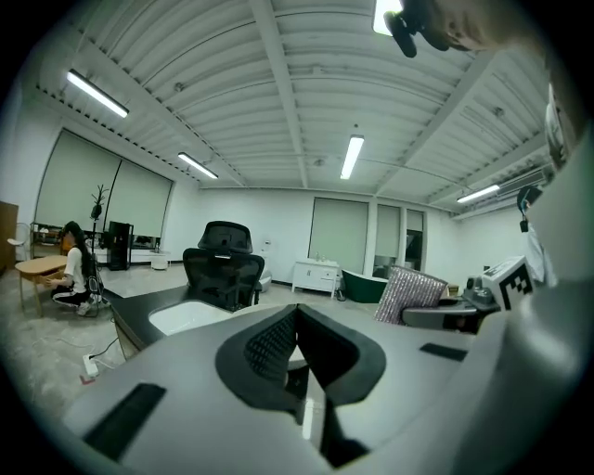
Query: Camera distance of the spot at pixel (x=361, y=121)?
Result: Approximately 152.8 cm.
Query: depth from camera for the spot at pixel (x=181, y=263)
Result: Approximately 386.3 cm.
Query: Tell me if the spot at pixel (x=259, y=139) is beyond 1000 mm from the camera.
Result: Yes.
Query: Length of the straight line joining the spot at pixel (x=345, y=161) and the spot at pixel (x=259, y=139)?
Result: Approximately 158.2 cm.
